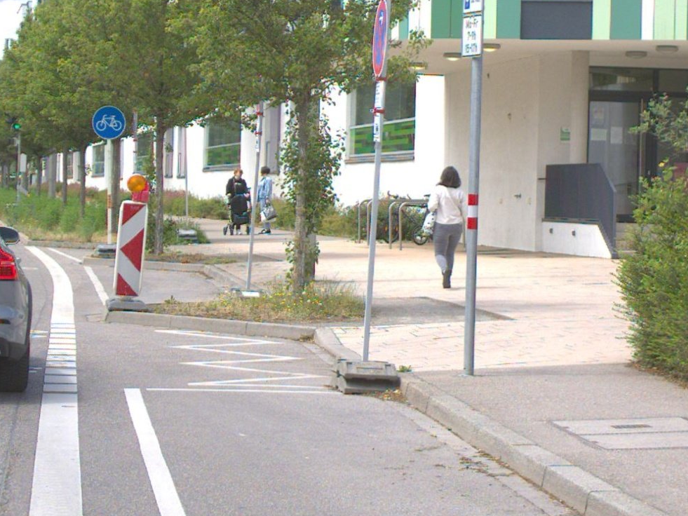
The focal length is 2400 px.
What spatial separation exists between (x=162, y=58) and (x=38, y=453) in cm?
2805

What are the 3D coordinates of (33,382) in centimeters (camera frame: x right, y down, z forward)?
(-213, 85, 1645)

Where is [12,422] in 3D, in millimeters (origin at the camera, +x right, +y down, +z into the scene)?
(-2132, 1053, 15443)

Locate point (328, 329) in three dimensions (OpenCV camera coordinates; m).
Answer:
(-0.15, 0.71, 23.90)

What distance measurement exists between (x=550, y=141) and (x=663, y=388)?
90.2ft

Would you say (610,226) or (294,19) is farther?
(610,226)

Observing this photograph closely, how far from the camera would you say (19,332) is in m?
15.7

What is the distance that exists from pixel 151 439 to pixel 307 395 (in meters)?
3.13

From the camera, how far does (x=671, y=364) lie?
18.3 meters

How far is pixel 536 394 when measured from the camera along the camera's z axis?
54.8 feet

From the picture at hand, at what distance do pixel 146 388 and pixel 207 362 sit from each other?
7.89 ft

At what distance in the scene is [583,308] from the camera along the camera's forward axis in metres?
26.3

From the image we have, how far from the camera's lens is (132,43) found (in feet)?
135

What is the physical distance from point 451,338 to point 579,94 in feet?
70.0

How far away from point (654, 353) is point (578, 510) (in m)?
7.96

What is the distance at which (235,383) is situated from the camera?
18.7 m

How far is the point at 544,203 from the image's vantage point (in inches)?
1769

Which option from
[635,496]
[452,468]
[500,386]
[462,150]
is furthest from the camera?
[462,150]

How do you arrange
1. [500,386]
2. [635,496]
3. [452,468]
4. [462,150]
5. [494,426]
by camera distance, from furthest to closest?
[462,150], [500,386], [494,426], [452,468], [635,496]

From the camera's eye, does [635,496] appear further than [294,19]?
No

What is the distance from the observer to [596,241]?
41619 millimetres

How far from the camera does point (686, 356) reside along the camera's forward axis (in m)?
17.8

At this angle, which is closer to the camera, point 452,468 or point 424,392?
point 452,468
